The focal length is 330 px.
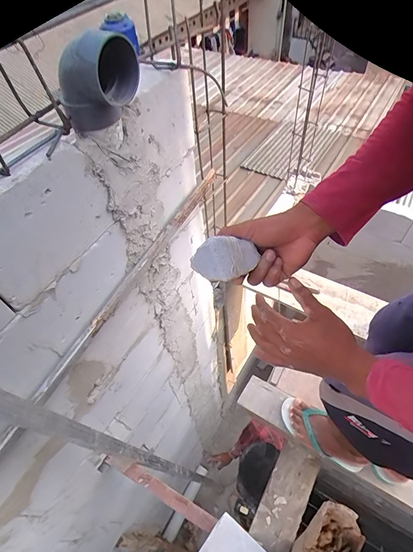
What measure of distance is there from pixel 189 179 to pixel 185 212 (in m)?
0.098

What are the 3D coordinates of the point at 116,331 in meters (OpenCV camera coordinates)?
(-0.239, 0.145, 0.869)

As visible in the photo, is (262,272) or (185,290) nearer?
(262,272)

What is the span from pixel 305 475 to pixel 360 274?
4.778ft

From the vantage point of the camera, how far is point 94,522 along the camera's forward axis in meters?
1.215

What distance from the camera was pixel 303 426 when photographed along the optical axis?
1003mm

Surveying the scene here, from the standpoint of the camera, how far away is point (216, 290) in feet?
4.878

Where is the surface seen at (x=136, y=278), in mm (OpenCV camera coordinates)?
(-172, 5, 803)

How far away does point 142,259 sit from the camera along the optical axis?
31.85 inches

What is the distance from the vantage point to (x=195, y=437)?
2123 mm

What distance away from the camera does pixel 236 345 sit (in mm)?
1939

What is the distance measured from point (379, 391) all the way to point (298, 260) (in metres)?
0.180

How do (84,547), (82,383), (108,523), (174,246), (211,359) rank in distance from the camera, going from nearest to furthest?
(82,383) < (174,246) < (84,547) < (108,523) < (211,359)

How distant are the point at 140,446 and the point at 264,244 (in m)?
1.204

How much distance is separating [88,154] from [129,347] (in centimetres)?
56.4

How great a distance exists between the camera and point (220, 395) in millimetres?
2343

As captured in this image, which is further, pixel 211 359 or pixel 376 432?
pixel 211 359

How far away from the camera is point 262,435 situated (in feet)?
5.137

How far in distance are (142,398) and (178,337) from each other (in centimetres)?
24.3

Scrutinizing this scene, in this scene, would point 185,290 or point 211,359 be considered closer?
point 185,290

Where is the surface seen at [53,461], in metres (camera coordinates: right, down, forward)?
(-0.386, 0.468, 0.833)

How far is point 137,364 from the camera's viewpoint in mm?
1029

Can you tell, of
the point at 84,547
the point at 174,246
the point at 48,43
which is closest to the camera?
the point at 48,43
